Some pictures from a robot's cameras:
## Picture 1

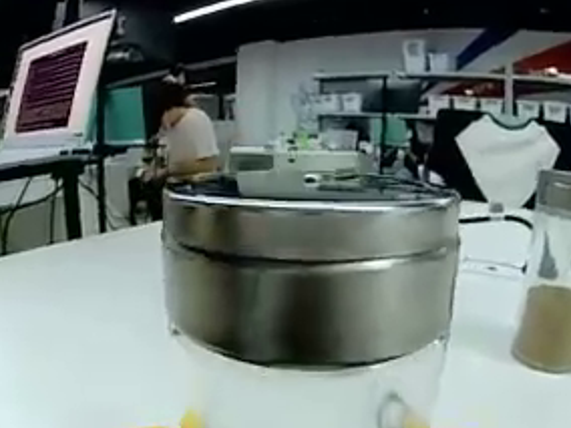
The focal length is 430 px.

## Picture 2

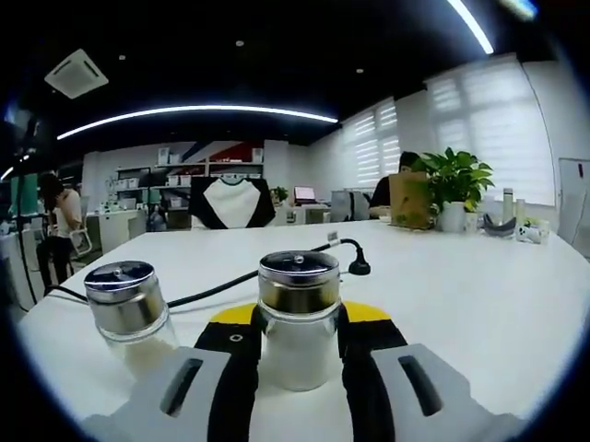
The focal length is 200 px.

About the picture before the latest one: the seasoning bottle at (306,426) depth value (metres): 0.059
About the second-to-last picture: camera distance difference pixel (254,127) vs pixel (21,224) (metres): 5.297
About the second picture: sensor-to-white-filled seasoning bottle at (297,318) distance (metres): 0.083
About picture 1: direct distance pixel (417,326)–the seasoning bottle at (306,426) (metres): 0.023
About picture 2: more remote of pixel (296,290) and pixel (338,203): pixel (338,203)
